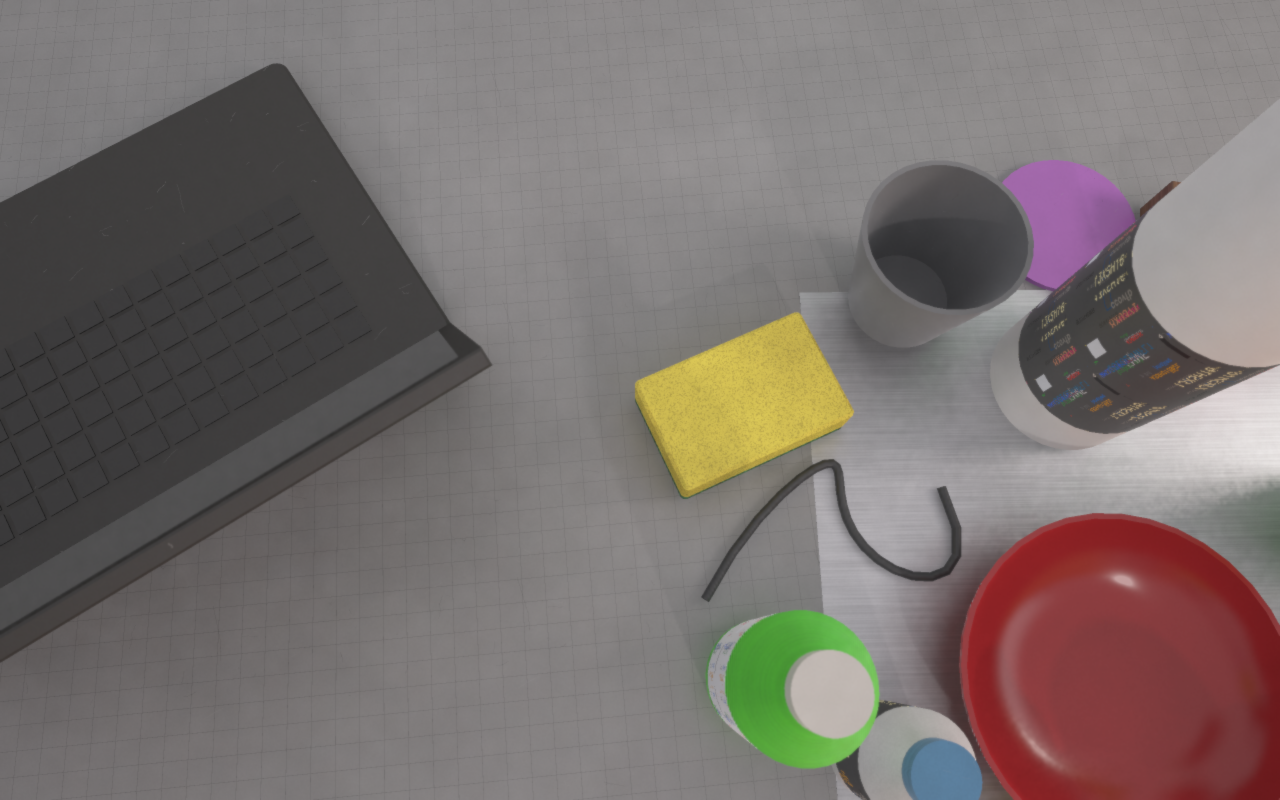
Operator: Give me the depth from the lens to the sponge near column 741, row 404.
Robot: 48.0 cm
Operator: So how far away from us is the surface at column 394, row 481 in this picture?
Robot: 49.9 cm
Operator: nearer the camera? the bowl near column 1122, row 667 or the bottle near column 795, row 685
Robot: The bottle
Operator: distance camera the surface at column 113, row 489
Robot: 48.4 cm
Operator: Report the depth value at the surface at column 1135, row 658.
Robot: 46.9 cm
